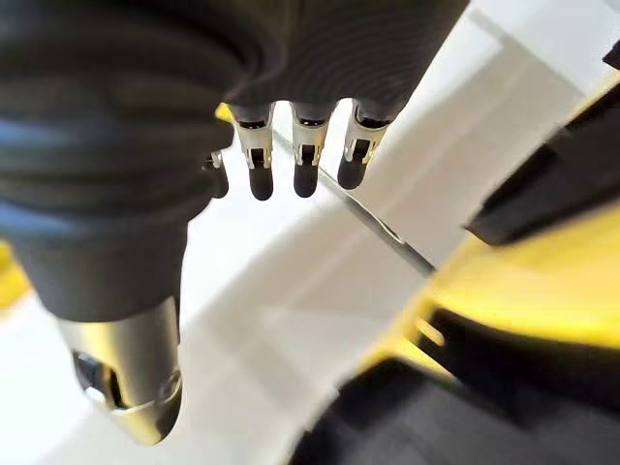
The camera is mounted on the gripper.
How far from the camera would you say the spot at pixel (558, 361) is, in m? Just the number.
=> 0.089
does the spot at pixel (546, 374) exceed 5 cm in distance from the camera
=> yes
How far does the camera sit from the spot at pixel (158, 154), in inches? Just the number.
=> 2.1
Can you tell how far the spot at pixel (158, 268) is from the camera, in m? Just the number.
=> 0.078
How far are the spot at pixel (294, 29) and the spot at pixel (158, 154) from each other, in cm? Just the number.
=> 3.6
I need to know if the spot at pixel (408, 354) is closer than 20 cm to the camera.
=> yes
